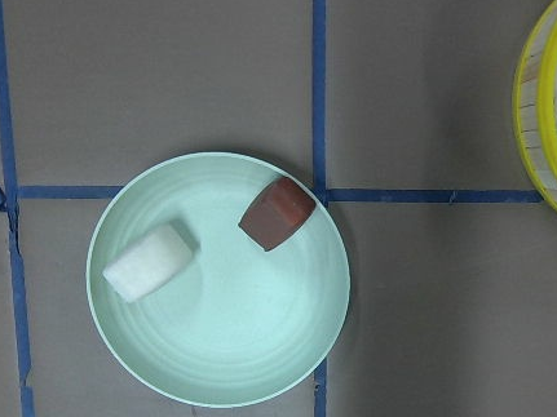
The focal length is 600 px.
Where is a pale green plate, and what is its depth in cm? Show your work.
Location: (220, 378)
Endpoints: (85, 280), (349, 280)
Span in pixels = 349 − 85 = 264 px
Physical span ≈ 19.7 cm
Distance = focal length × physical span ÷ span in pixels = 600 × 19.7 ÷ 264 = 44.8 cm
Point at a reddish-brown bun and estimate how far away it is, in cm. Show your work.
Location: (278, 213)
Endpoints: (258, 194), (295, 232)
Span in pixels = √((295 − 258)² + (232 − 194)²) = 53 px
Physical span ≈ 3.9 cm
Distance = focal length × physical span ÷ span in pixels = 600 × 3.9 ÷ 53 = 44.2 cm
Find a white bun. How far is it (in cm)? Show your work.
Location: (147, 262)
Endpoints: (116, 290), (180, 237)
Span in pixels = √((180 − 116)² + (290 − 237)²) = 83 px
Physical span ≈ 5.9 cm
Distance = focal length × physical span ÷ span in pixels = 600 × 5.9 ÷ 83 = 42.7 cm
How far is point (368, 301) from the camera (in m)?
0.49
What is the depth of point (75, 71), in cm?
45.2
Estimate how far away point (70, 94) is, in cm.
45.5
